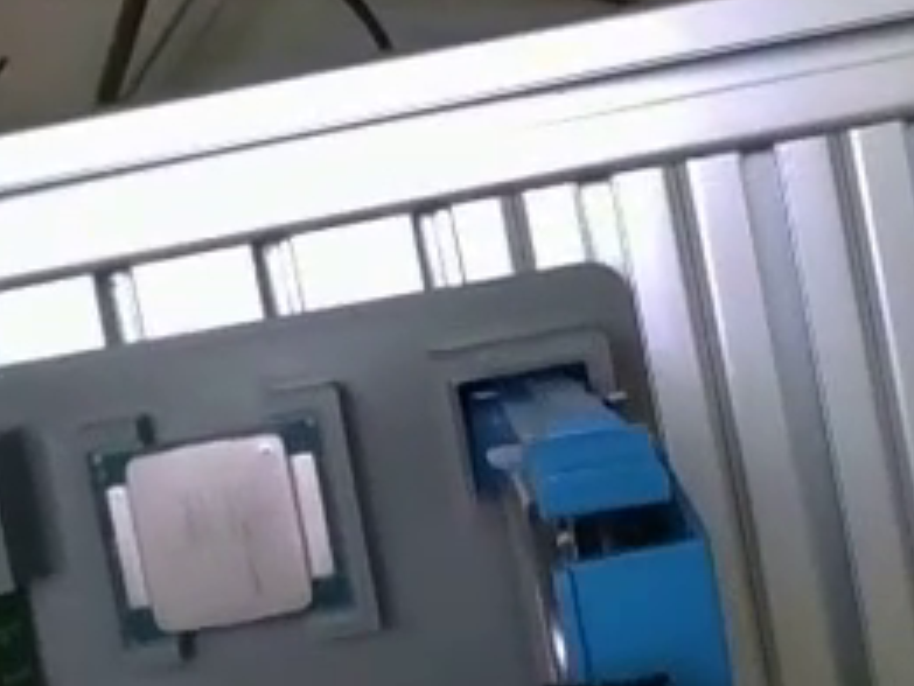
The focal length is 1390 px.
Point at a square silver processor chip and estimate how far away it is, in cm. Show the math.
Location: (211, 505)
Opposite edges: (201, 442), (237, 623)
Apparent size = √((237 - 201)² + (623 - 442)²) = 185 px
Physical size ≈ 4.3 cm
Depth = focal length × physical size / apparent size = 1390 × 4.3 / 185 = 32.3 cm
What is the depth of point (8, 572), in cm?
31.3
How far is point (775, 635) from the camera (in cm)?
33.9
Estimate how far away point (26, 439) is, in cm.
33.1
